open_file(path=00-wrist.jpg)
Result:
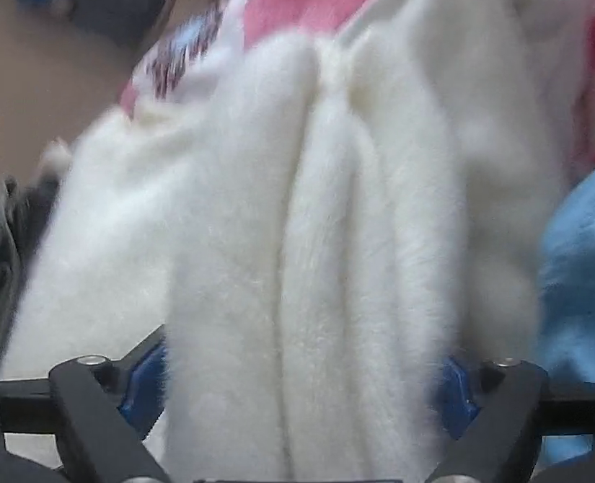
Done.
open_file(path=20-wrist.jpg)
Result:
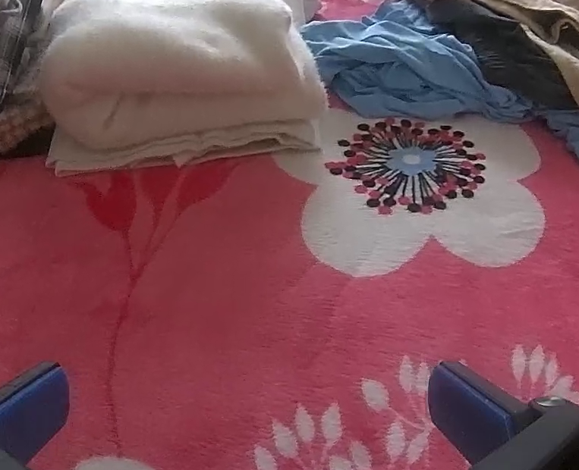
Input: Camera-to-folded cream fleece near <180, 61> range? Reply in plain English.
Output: 401 mm from the camera.
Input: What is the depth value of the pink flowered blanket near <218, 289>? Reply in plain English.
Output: About 373 mm from the camera.
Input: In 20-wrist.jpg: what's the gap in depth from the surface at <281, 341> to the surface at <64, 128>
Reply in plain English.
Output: Around 83 mm deeper.
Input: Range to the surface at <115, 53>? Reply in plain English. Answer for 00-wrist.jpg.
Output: It's 1395 mm away.
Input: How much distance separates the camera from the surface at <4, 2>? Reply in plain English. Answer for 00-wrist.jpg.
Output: It's about 1183 mm away.
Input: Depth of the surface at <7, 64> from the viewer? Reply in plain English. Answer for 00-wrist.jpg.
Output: I'd say 1172 mm.
